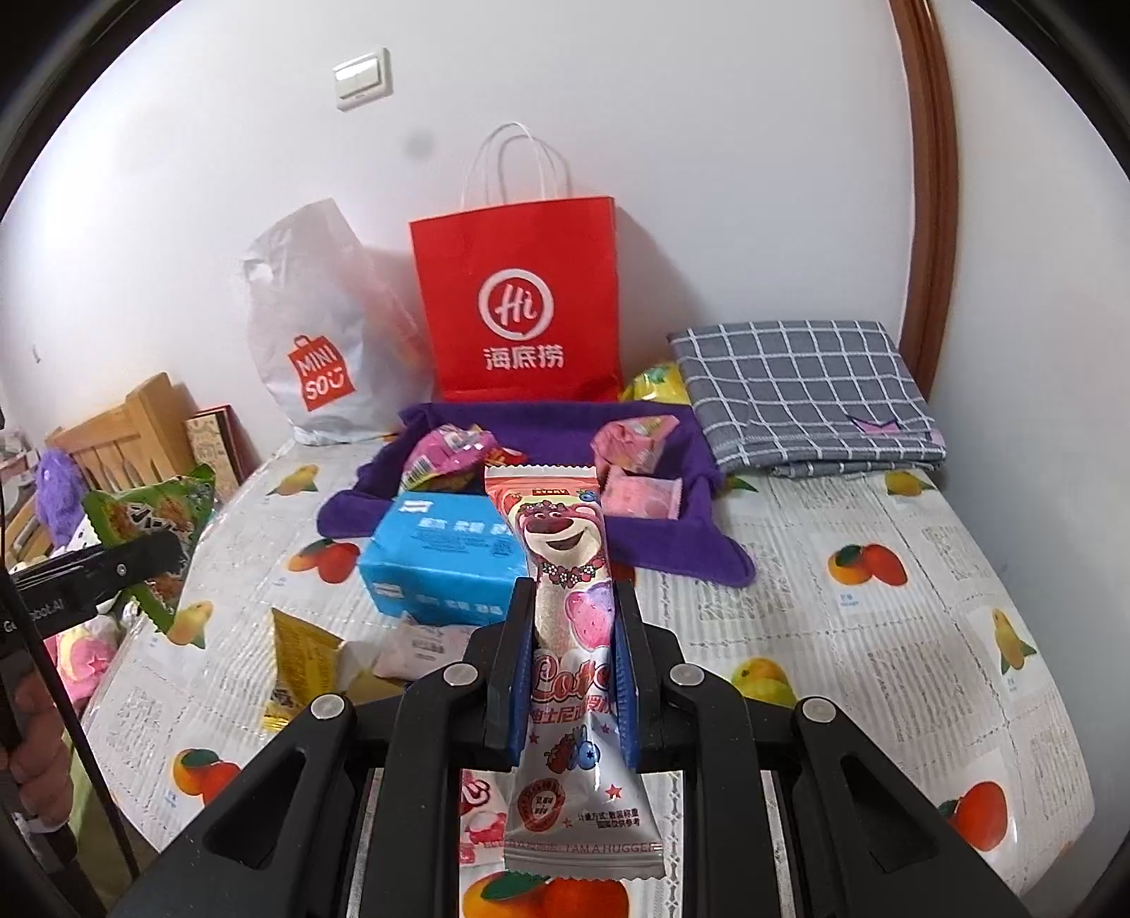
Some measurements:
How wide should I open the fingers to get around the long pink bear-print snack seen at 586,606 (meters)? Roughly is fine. 0.01 m
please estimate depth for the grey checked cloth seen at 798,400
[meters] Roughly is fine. 0.47 m
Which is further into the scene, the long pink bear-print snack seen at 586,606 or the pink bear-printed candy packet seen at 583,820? the long pink bear-print snack
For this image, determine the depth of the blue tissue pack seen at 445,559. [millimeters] 276 mm
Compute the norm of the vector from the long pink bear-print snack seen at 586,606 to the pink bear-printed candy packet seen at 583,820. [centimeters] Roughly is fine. 5 cm
